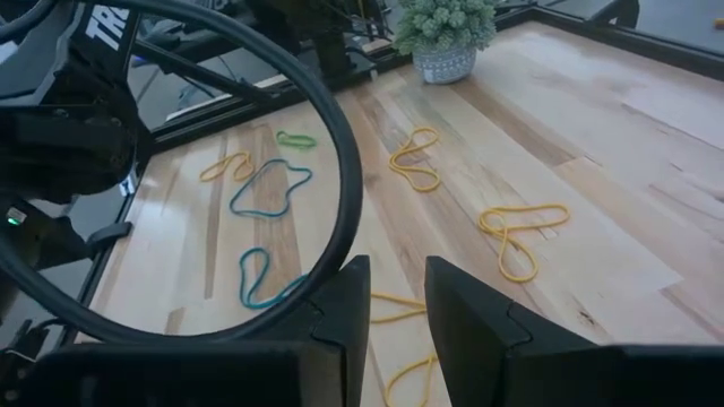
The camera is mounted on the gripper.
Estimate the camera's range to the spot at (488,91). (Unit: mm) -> approx. 512 mm
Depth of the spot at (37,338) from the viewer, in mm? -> approx. 332 mm
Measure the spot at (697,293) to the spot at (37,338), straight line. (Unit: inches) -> approx. 20.8 in
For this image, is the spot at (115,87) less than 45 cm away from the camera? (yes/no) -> yes
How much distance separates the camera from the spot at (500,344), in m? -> approx. 0.061 m
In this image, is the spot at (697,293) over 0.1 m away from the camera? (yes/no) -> yes
